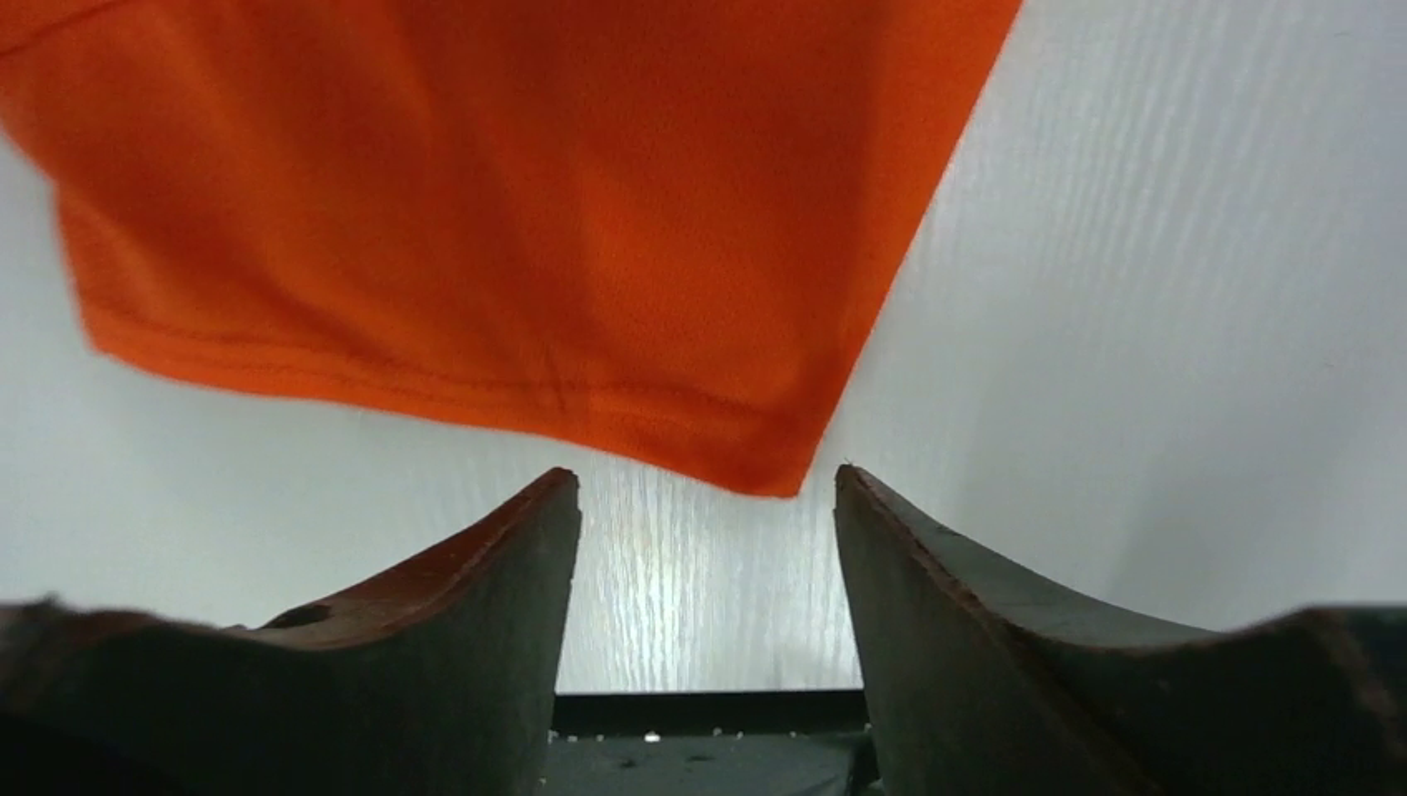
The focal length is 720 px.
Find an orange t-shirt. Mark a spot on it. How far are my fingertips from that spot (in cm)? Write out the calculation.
Where the fingertips would meet: at (706, 483), depth ≈ 14.9 cm
Orange t-shirt: at (535, 216), depth ≈ 13.3 cm
Ahead = object depth - fingertip depth = 13.3 - 14.9 = -1.6 cm
Right of the fingertips ≈ -3.2 cm
Down from the fingertips ≈ -5.1 cm
Straight-line distance = sqrt(ahead^2 + right^2 + down^2) = sqrt((-1.6)^2 + (-3.2)^2 + (-5.1)^2) = 6.2 cm
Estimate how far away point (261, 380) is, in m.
0.150
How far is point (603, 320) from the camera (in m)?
0.145
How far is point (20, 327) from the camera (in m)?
0.146
